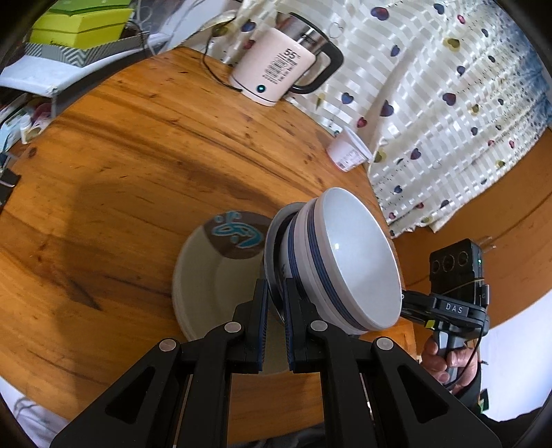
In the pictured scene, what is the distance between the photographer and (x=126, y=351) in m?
0.110

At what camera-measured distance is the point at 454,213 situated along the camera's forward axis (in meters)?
0.861

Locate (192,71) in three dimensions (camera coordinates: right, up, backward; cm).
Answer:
(-18.0, 34.9, -34.2)

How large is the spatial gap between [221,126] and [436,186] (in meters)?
1.057

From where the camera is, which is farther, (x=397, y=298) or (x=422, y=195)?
(x=422, y=195)

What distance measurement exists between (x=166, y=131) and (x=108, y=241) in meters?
0.166

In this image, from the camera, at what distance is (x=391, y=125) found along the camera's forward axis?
0.597 meters

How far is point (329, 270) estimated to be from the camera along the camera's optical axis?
0.362 ft

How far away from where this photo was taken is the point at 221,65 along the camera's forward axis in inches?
17.73

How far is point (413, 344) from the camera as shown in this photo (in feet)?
1.261

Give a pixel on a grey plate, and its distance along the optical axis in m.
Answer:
[273, 248], 0.141 m

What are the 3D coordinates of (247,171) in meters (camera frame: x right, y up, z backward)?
(-0.038, 0.085, -0.292)

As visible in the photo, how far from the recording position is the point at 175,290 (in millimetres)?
136

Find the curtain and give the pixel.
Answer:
(449,103)

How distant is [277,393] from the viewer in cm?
16.5

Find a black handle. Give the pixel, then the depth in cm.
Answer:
(333, 59), 39.3 cm

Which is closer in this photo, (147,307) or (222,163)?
(147,307)

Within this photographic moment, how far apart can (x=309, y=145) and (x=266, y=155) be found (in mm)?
198

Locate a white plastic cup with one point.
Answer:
[348,152]

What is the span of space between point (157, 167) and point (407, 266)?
1255 mm

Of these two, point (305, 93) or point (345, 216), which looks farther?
point (305, 93)
